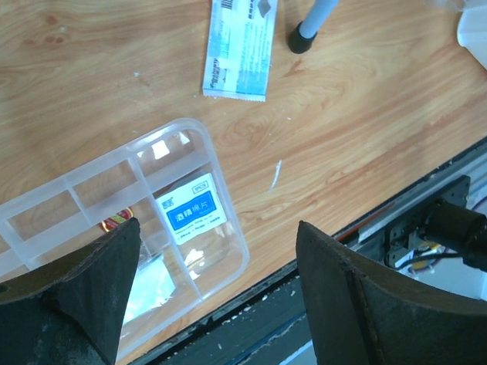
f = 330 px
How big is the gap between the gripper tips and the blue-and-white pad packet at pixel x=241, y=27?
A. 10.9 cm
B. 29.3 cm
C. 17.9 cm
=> C.
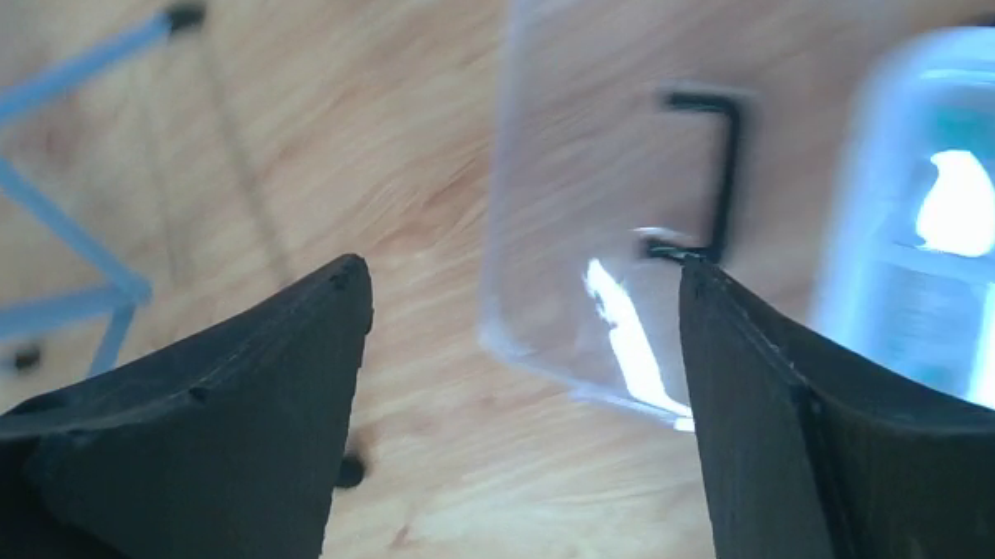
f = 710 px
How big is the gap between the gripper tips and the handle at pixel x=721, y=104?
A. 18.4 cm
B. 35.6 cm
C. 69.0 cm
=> A.
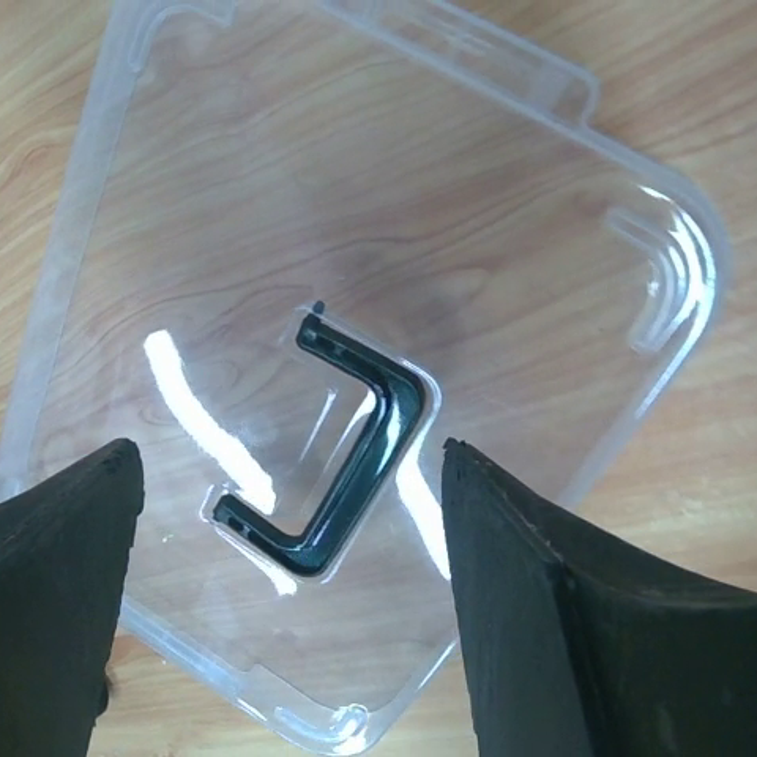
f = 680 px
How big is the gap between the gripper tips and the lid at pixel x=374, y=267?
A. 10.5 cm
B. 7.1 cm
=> B.
